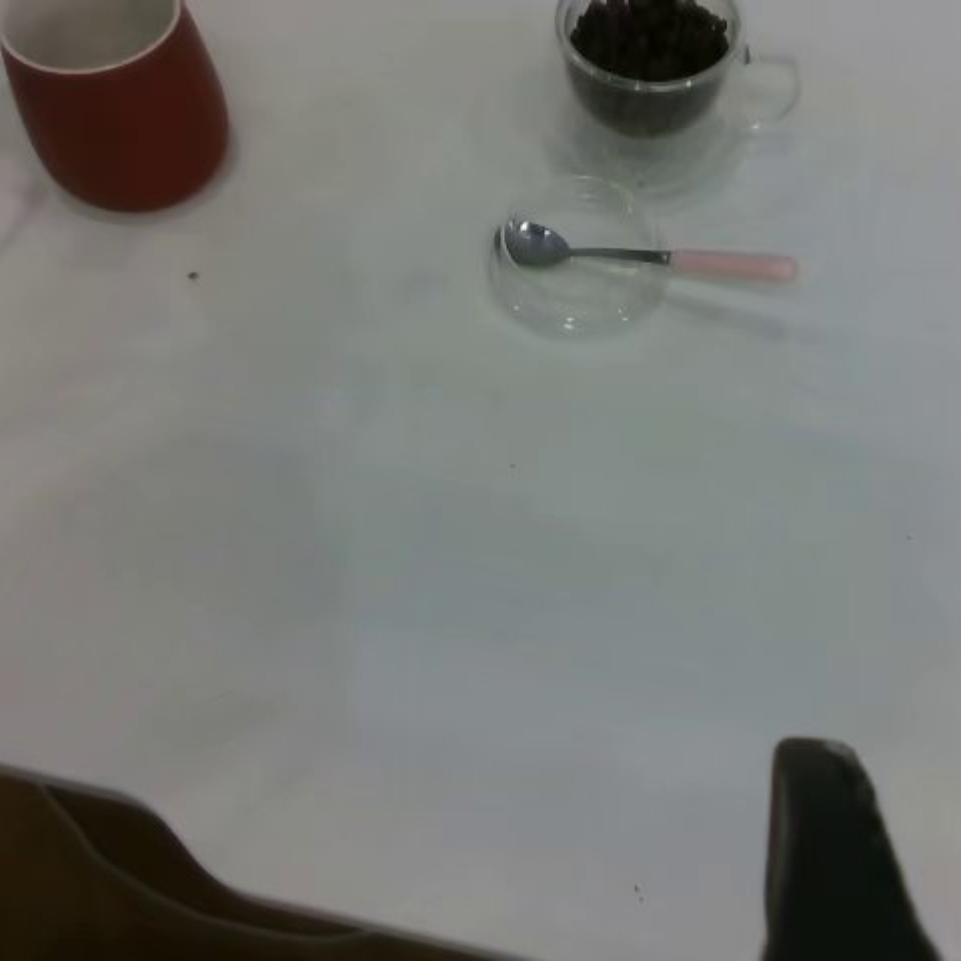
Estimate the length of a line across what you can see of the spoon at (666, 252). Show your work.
Physical size ≈ 14.2 cm
Endpoints: (504, 242), (794, 260)
Size in the image = √((794 − 504)² + (260 − 242)²) = 291 px
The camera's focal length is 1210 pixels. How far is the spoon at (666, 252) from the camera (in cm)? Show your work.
Depth = focal length × physical size / size in the image = 1210 × 14.2 / 291 = 59.0 cm
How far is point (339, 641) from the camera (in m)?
0.499
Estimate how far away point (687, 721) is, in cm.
48.3
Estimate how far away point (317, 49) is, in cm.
67.0
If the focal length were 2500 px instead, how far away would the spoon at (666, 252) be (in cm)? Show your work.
Depth = focal length × physical size / size in the image = 2500 × 14.2 / 291 = 122.0 cm
